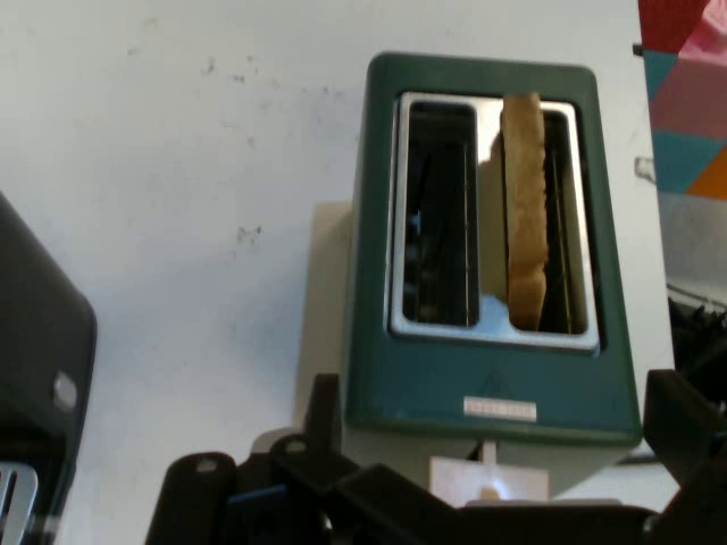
Input: I'm wondering how far the bread @ 524,217 is from the toaster @ 487,387. (Unit: centimetres)
Output: Roughly 7.2 centimeters
Input: How far into the scene is the toaster @ 487,387, counting from the camera in centimetres?
Output: Roughly 28.8 centimeters
Input: How far away does the surface at 145,135 sit from the point where this was shot in centimetres?
Output: Roughly 53.1 centimeters
Input: how far away is the bread @ 524,217 from the camera in this shot
(Unit: centimetres)
Output: Roughly 27.8 centimeters
Input: How far off is the surface at 323,131 from whoever took this picture in centimetres?
Output: Roughly 54.4 centimeters
